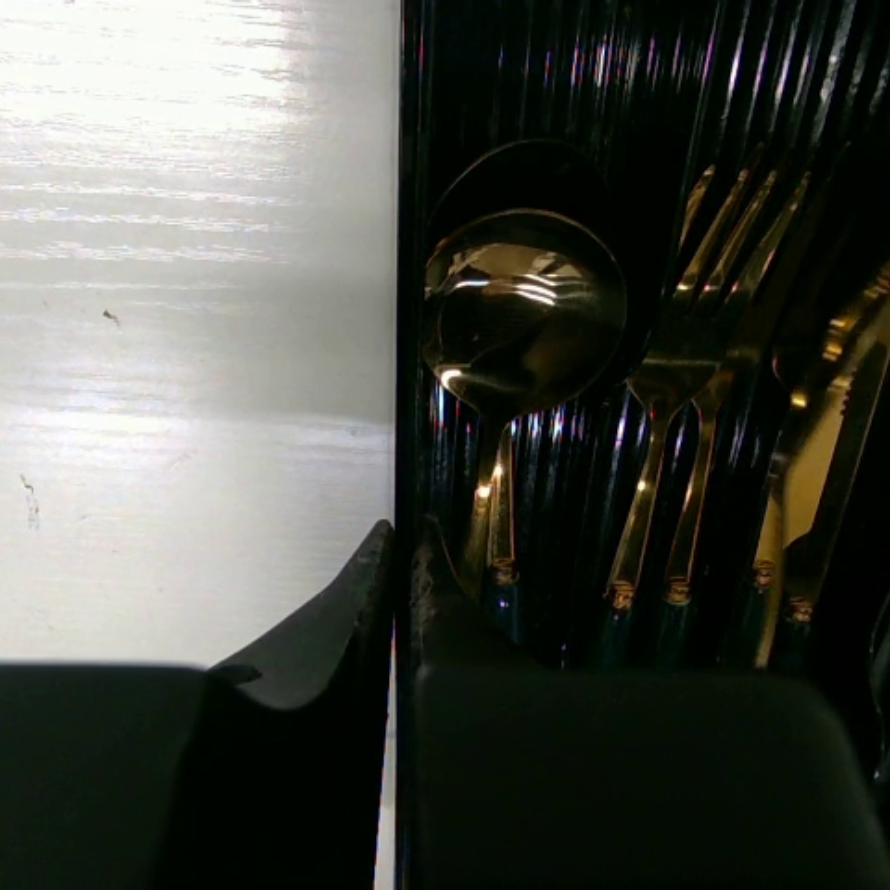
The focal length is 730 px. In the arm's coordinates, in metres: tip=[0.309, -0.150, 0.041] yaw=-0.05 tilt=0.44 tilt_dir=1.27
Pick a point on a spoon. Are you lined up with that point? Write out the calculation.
Spoon: pixel (527, 295)
Spot straight below the gripper: (395, 467)
Error right in the image ≈ 0.026 m
Error up in the image ≈ 0.044 m
Image right, in the arm's axes = (cos(yaw), sin(yaw)) = (cos(-0.05), sin(-0.05)) = (0.999, -0.050)
Image up, in the arm's axes = (-sin(yaw), cos(yaw)) = (0.050, 0.999)
Move = error right × image right + error up × image up = 0.026 × (0.999, -0.050) + 0.044 × (0.050, 0.999) = (0.028, 0.043) m
New position = tip + move = (0.309, -0.150) + (0.028, 0.043) = (0.337, -0.107) m
Length of the move = √(0.028² + 0.043²) = 0.051 m
Lined up (within 0.02 m)? 0.051 ≥ 0.02, so no
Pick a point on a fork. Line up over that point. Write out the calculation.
Fork: pixel (696, 325)
Spot straight below the gripper: (395, 467)
Error right in the image ≈ 0.065 m
Error up in the image ≈ 0.036 m
Image right, in the arm's axes = (cos(yaw), sin(yaw)) = (cos(-0.05), sin(-0.05)) = (0.999, -0.050)
Image up, in the arm's axes = (-sin(yaw), cos(yaw)) = (0.050, 0.999)
Move = error right × image right + error up × image up = 0.065 × (0.999, -0.050) + 0.036 × (0.050, 0.999) = (0.067, 0.033) m
New position = tip + move = (0.309, -0.150) + (0.067, 0.033) = (0.376, -0.117) m
Length of the move = √(0.067² + 0.033²) = 0.075 m
Lined up before moving (within 0.02 m)? 0.075 ≥ 0.02, so no
